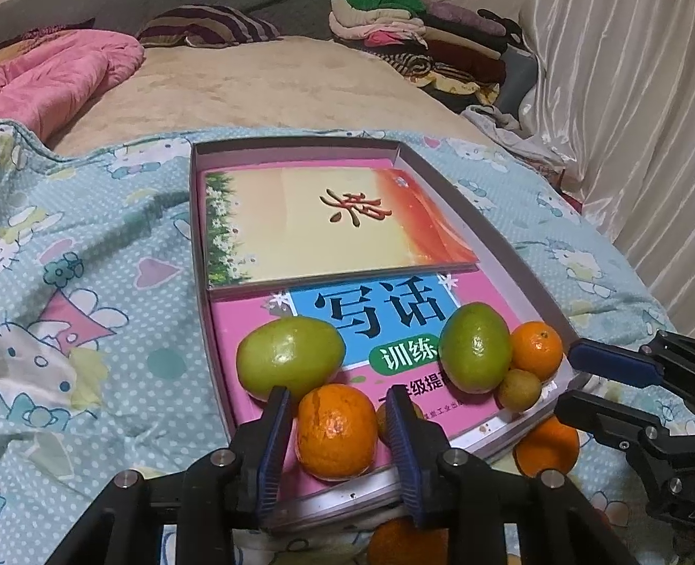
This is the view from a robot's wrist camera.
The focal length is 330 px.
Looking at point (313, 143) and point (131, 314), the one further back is point (313, 143).
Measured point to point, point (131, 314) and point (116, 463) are 84 millimetres apart.
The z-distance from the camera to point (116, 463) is 111 millimetres.
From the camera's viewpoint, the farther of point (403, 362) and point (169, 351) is point (403, 362).
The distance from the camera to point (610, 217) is 1075 millimetres.
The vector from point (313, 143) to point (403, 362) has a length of 237 millimetres.
